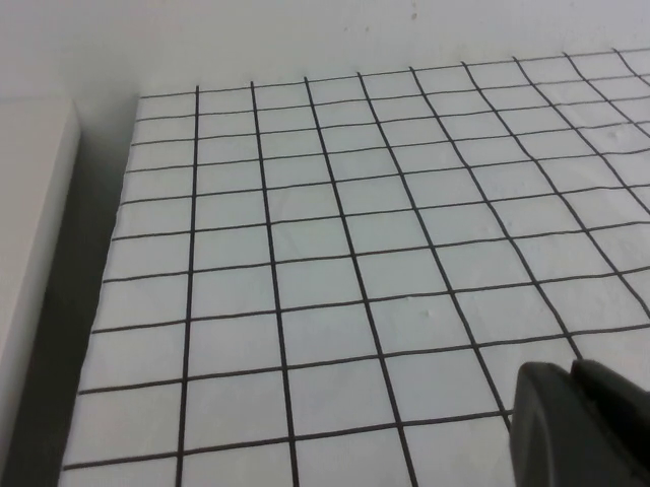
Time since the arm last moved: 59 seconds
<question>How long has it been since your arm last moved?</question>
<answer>It has been 59 seconds since my arm last moved.</answer>
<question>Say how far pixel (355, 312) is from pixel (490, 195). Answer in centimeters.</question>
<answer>approximately 14.9cm</answer>
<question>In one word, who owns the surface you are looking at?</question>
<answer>Can't tell</answer>
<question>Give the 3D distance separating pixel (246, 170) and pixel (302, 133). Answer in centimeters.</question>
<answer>approximately 6.8cm</answer>
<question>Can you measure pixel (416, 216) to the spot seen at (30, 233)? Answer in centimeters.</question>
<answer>approximately 25.0cm</answer>
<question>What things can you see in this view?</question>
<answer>I can see a white surface with a grid of lines, a pale raised edge on the left, and part of a dark gripper at the lower right.</answer>
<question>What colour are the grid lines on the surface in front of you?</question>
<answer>Black</answer>
